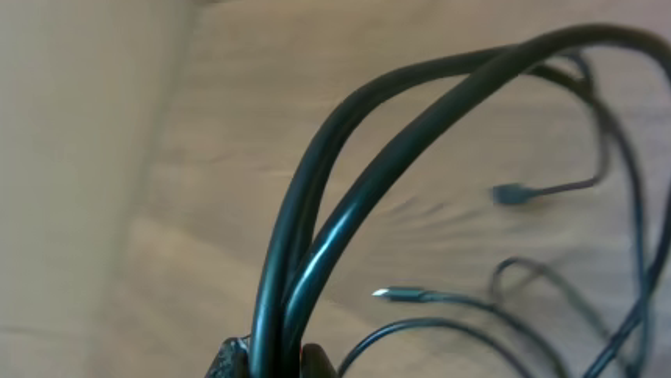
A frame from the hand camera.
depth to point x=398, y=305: 451 millimetres
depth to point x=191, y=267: 678 millimetres
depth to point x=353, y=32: 583 millimetres
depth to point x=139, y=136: 829 millimetres
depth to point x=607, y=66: 388 millimetres
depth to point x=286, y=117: 625 millimetres
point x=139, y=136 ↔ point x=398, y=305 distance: 573 millimetres
